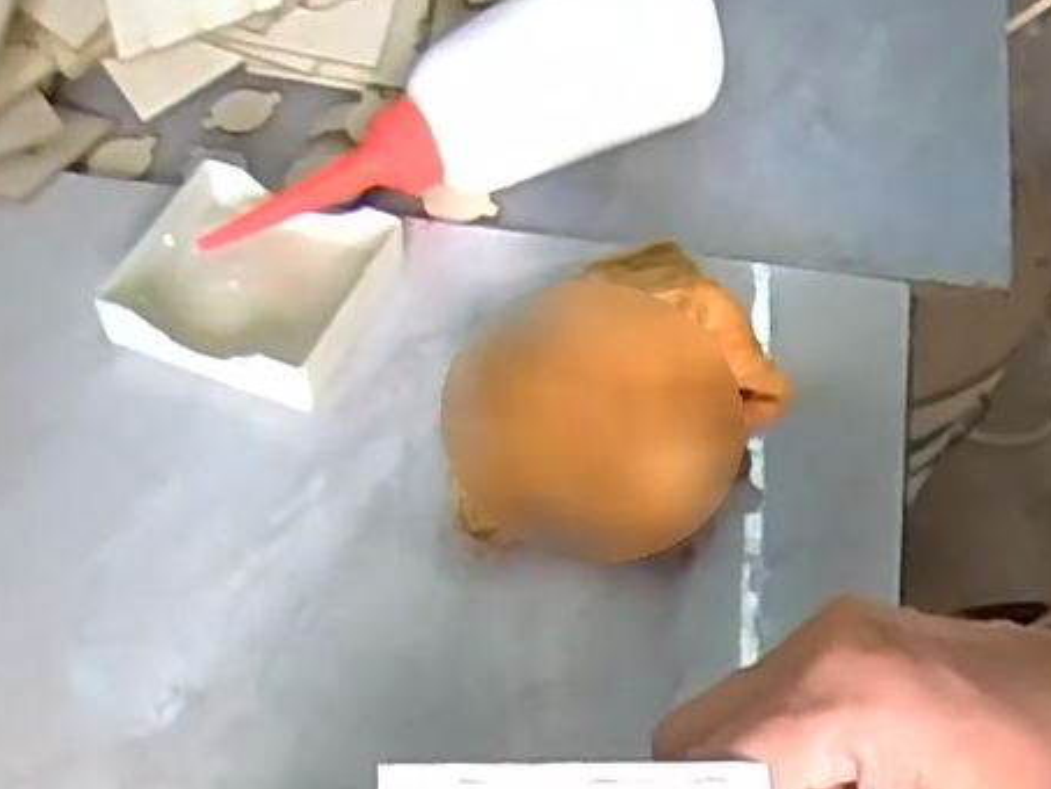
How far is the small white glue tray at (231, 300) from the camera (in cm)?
43.5
